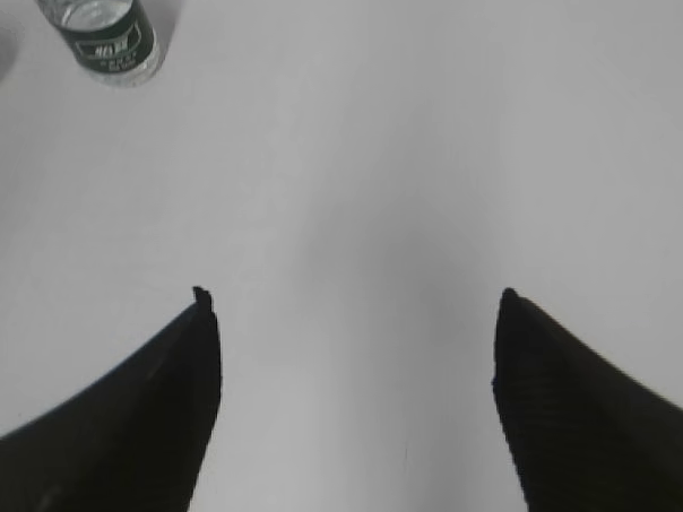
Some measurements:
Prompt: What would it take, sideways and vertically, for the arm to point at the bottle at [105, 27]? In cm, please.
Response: 17 centimetres left, then 3 centimetres up

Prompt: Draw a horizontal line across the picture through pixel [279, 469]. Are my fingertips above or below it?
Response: above

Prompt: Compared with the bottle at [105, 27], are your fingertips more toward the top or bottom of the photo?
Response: bottom

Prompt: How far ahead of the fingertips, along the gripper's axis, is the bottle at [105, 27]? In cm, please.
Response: 31 centimetres

